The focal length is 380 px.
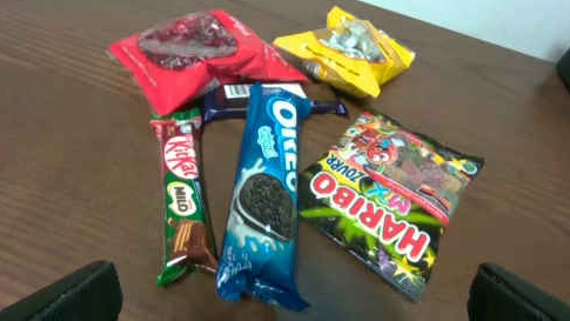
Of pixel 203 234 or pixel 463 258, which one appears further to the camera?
pixel 463 258

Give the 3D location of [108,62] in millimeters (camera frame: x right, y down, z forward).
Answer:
(-165, -92, 356)

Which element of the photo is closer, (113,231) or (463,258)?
(113,231)

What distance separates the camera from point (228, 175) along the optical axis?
294mm

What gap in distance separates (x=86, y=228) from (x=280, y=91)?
17.3 centimetres

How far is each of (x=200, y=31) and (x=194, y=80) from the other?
60 millimetres

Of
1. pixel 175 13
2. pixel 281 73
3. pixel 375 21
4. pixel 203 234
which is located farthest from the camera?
pixel 375 21

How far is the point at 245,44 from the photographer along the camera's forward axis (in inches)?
13.18

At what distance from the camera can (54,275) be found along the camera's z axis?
220mm

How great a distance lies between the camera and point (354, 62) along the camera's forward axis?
362 millimetres

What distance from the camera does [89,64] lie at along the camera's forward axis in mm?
350

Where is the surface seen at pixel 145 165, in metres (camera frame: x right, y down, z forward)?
(-0.104, 0.003, 0.285)

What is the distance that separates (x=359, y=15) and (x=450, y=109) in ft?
0.687

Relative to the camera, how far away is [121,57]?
1.100 ft

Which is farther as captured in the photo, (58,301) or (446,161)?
(446,161)

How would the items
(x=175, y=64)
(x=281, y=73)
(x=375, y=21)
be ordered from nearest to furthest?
(x=175, y=64), (x=281, y=73), (x=375, y=21)

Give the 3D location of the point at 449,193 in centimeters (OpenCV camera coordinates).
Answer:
(13.2, 2.6, 30.4)

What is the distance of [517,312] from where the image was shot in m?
0.076

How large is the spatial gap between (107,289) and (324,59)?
0.304m

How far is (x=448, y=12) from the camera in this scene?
22.70 inches

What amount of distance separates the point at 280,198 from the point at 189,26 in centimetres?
19.6

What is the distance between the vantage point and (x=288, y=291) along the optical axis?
0.727ft

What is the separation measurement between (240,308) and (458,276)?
0.516 ft
